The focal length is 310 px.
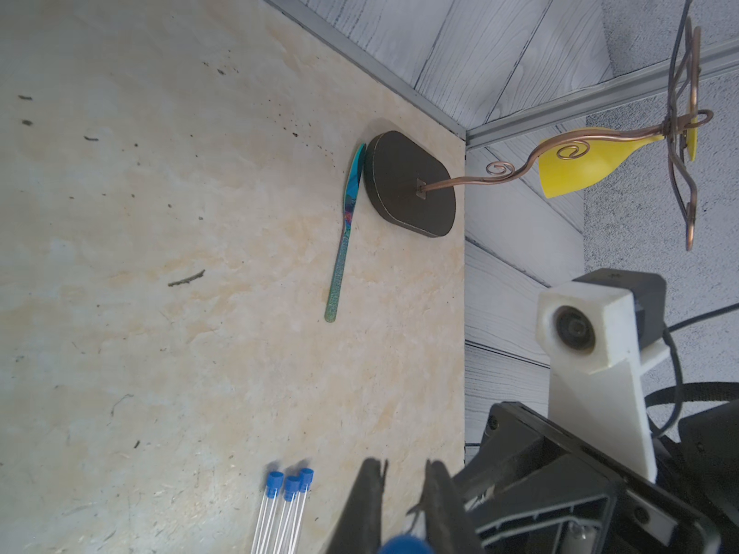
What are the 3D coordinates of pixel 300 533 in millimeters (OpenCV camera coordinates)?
(-78, 276, 348)

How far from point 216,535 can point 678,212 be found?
2.419 ft

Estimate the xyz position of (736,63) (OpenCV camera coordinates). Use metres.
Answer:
(0.489, -0.268, 0.388)

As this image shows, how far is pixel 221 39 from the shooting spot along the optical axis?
11.70 inches

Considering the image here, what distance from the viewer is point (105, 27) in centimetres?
24.2

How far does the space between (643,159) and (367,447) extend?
62.4 cm

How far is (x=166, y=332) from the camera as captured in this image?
26.1 cm

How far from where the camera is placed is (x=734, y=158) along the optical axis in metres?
0.421

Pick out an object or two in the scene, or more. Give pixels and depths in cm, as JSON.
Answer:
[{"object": "teal knife", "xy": [342, 239], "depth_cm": 39.4}]

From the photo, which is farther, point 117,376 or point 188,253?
point 188,253

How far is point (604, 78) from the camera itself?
1.634ft

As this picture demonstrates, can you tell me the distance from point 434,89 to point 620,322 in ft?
1.743

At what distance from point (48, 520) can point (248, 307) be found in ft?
0.594

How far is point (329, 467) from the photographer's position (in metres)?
0.378

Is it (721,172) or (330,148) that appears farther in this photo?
(721,172)

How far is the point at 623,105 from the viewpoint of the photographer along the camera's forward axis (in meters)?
0.501

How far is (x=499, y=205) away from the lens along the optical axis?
64.8 cm
